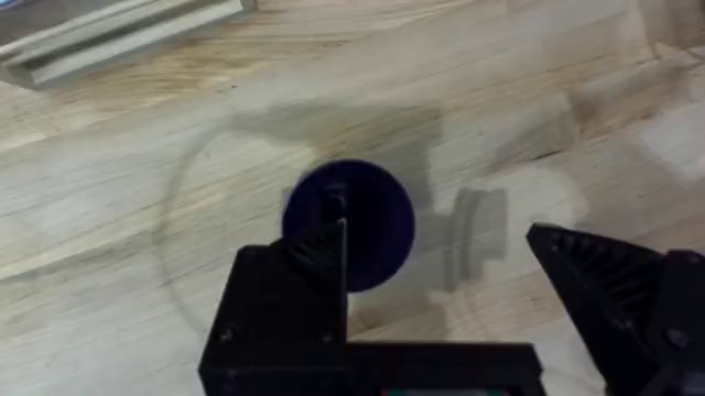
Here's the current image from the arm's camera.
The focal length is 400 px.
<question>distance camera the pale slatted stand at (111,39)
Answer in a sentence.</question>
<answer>The pale slatted stand at (111,39) has a depth from the camera of 0.300 m.</answer>
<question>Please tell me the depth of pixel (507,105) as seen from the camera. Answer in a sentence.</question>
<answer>Measured from the camera, pixel (507,105) is 0.333 m away.</answer>
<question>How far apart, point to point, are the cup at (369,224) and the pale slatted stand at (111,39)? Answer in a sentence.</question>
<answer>Between the cup at (369,224) and the pale slatted stand at (111,39), the distance is 0.241 m.</answer>
